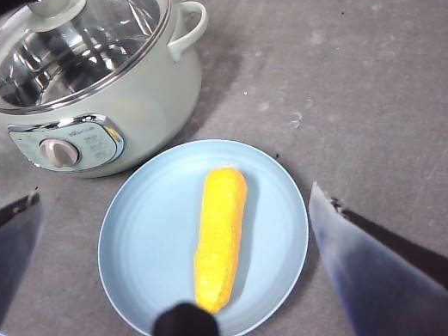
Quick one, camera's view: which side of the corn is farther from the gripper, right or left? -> right
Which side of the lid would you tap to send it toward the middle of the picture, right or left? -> left
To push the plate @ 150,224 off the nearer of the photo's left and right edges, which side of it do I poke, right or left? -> right
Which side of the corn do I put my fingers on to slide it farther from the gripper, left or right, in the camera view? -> left
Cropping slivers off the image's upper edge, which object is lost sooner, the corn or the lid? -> the lid
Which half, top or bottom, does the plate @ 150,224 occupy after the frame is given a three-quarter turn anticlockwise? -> top
